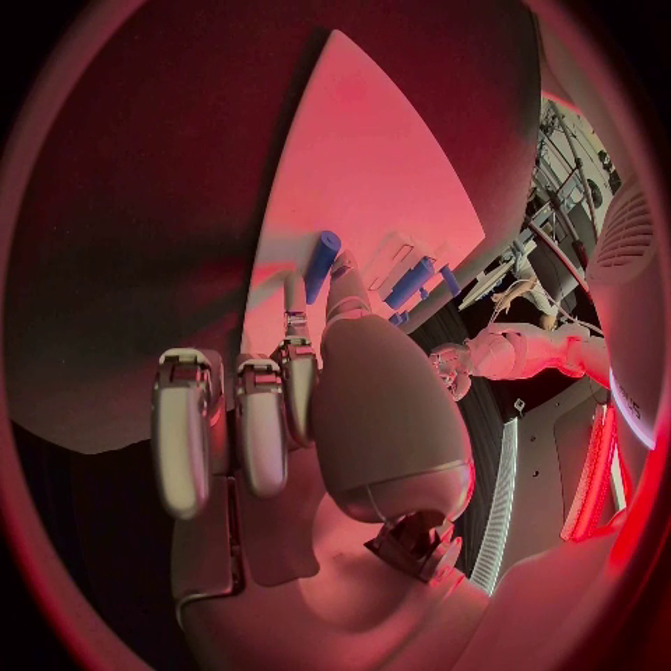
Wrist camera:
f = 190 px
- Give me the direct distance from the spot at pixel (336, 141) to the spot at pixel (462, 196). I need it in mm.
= 156
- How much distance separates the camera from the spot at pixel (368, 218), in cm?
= 12.4
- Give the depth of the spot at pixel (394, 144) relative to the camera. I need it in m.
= 0.083
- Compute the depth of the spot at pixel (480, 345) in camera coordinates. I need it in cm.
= 37.5
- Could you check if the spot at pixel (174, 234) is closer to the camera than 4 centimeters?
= No
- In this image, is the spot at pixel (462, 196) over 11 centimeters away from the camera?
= Yes
